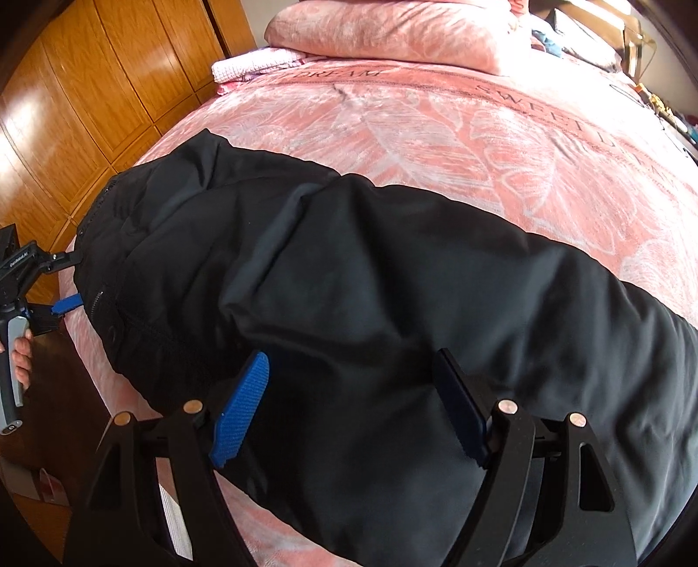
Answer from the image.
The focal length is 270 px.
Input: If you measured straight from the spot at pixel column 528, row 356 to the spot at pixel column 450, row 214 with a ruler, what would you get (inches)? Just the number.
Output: 3.5
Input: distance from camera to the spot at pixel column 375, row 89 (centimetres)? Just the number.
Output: 32.5
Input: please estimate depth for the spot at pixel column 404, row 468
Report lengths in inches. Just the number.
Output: 3.5
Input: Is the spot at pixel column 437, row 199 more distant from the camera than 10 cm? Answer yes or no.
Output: yes
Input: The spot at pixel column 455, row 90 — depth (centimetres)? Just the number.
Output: 29.2
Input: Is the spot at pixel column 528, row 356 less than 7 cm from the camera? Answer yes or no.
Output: no
